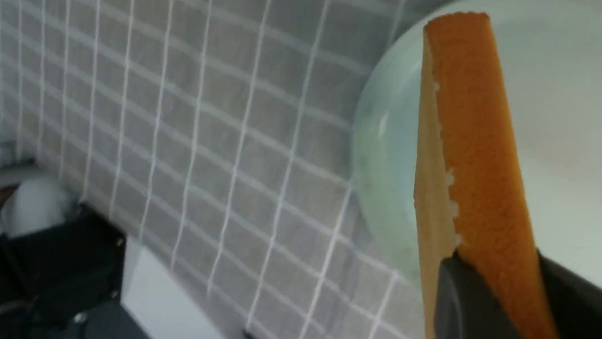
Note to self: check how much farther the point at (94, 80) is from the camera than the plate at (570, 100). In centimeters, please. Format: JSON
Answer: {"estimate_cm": 26.3}
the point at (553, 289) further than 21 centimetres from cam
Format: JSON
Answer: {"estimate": false}
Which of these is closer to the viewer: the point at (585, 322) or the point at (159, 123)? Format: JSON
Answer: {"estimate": "point at (585, 322)"}
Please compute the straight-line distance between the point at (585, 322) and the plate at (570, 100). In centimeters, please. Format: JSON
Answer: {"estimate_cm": 18.4}
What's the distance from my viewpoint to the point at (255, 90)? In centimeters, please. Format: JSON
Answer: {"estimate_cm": 36.9}
